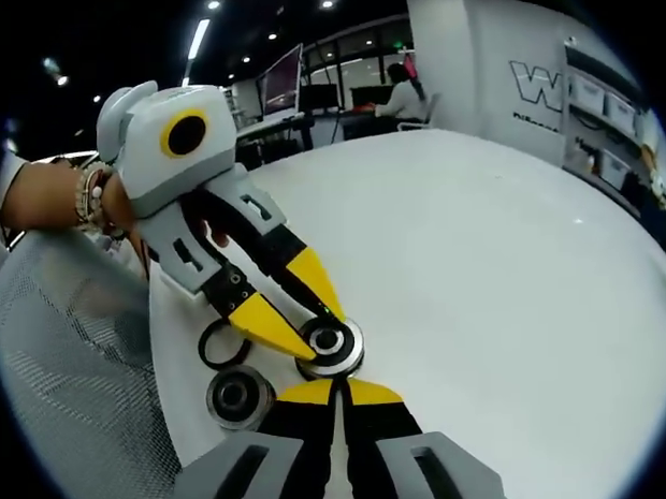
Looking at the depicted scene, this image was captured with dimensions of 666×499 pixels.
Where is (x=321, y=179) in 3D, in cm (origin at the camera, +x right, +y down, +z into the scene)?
(-2.1, -12.5, 39.4)

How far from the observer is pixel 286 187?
386 millimetres

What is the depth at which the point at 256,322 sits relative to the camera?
101 mm

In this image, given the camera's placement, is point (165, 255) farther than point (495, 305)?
No

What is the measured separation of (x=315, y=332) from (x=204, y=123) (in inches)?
5.22

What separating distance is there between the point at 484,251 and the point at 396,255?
0.310 feet

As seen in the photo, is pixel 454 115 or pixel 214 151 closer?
pixel 214 151

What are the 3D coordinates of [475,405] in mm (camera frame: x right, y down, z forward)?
(82, 88, 89)

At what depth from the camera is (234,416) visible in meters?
0.087

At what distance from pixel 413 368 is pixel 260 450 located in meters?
0.102

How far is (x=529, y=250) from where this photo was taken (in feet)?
0.602

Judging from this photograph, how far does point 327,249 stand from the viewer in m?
0.225

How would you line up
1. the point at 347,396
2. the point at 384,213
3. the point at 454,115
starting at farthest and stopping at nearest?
the point at 454,115
the point at 384,213
the point at 347,396

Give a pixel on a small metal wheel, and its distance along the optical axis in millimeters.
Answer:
(332,341), 121 millimeters

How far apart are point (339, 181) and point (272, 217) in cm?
25.9

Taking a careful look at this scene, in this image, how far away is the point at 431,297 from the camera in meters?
0.159

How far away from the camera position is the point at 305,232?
0.256m

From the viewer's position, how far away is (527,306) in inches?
5.19
